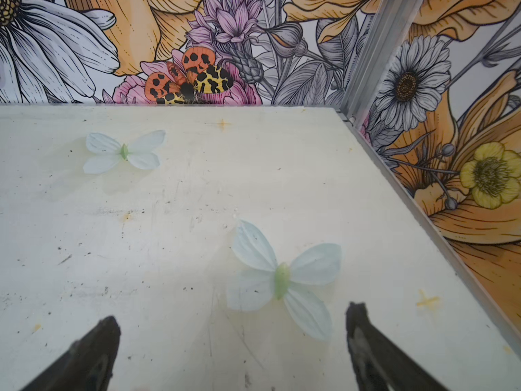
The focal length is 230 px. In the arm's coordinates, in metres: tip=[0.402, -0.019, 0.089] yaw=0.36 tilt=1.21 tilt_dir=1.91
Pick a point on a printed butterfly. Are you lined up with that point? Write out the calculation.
Printed butterfly: pixel (201, 77)
Going straight down, the gripper lands at: (225, 366)
Error right in the image ≈ -0.046 m
Error up in the image ≈ 0.383 m
Image right, in the arm's axes = (cos(yaw), sin(yaw)) = (cos(0.36), sin(0.36)) = (0.936, 0.352)
Image up, in the arm's axes = (-sin(yaw), cos(yaw)) = (-0.352, 0.936)
Move = error right × image right + error up × image up = -0.046 × (0.936, 0.352) + 0.383 × (-0.352, 0.936) = (-0.178, 0.342) m
New position = tip + move = (0.402, -0.019) + (-0.178, 0.342) = (0.224, 0.323) m
Length of the move = √((-0.178)² + 0.342²) = 0.386 m
Lined up (within 0.02 m)? 0.386 ≥ 0.02, so no
